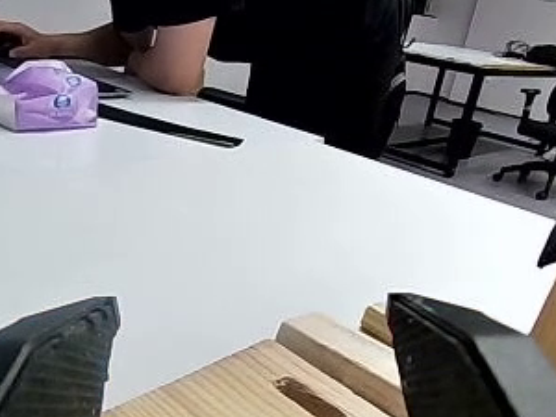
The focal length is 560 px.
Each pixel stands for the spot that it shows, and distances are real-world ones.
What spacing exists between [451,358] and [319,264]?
404 millimetres

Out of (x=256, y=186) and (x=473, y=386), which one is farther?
(x=256, y=186)

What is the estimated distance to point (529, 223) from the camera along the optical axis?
684 millimetres

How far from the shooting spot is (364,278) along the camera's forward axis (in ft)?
1.519

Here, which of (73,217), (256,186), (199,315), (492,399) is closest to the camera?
(492,399)

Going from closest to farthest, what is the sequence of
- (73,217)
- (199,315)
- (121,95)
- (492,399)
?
1. (492,399)
2. (199,315)
3. (73,217)
4. (121,95)

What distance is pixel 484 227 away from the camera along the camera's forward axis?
64.3 cm

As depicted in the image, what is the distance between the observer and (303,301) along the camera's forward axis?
0.410m

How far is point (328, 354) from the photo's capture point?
322 millimetres

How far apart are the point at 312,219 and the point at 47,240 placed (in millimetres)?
260

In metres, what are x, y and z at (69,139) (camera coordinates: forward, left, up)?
(0.713, 0.266, 0.087)

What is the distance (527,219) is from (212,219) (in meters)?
0.389

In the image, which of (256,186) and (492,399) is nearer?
(492,399)

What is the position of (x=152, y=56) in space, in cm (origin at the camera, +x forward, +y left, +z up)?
(107.5, 23.5, 28.1)

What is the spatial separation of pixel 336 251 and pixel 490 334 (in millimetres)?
436

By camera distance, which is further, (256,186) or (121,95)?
(121,95)

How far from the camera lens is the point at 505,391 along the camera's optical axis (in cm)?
6.5

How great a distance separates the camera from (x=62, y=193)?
21.00 inches

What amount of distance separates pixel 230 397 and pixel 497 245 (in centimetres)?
41.3

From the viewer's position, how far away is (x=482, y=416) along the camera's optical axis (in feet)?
0.218

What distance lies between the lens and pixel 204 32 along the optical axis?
3.534 ft

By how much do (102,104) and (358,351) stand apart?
0.688m

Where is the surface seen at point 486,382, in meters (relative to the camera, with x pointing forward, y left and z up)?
(0.067, -0.025, -0.021)
